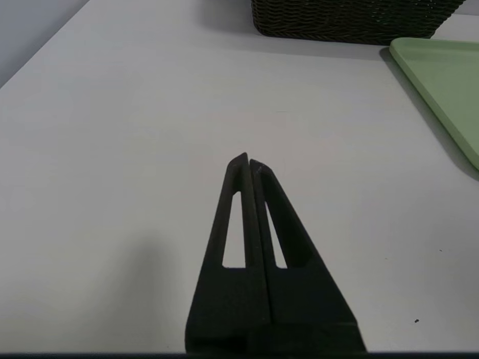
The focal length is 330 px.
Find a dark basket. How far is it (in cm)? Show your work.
Pixel: (362, 17)
Endpoints: (253, 18), (447, 18)
Apparent size = 447 - 253 = 194 px
Physical size ~ 23.8 cm
Distance from the camera = focal length * physical size / apparent size = 330 * 23.8 / 194 = 40.5 cm
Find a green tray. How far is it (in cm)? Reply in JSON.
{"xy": [478, 81], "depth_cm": 37.6}
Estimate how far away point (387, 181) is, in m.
0.255
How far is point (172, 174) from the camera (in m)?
0.249
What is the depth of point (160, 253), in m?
0.200
